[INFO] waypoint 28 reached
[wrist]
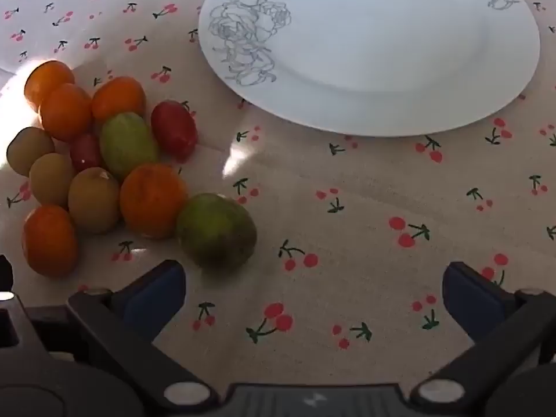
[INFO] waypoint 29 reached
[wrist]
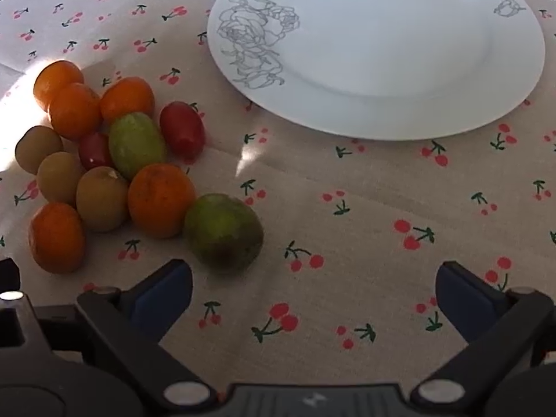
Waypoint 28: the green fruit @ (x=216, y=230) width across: 1.3 inches
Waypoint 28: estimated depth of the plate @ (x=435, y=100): 8.1 inches
